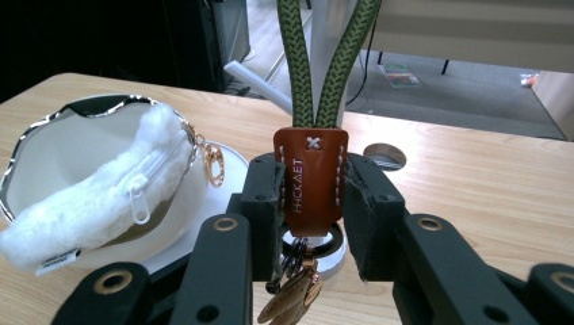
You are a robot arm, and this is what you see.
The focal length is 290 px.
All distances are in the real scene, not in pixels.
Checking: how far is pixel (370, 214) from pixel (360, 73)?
190.7 cm
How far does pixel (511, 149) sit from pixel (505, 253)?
16.2 cm
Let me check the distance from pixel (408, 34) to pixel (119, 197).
141.3 cm
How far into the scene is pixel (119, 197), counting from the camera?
15.0 cm
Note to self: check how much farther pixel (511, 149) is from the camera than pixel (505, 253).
10.1 cm
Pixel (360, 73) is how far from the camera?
183.8 cm
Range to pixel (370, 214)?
7.5 cm
